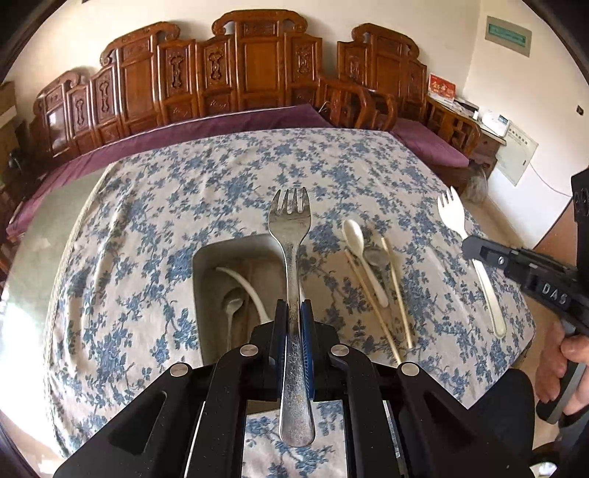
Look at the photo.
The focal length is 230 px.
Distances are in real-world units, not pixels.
- range pixel x=423, y=354 to pixel x=233, y=308: 27.0 cm
- farther from camera (pixel x=288, y=313 vs pixel x=196, y=261): pixel x=196, y=261
- depth reading for pixel x=233, y=308: 28.4 cm
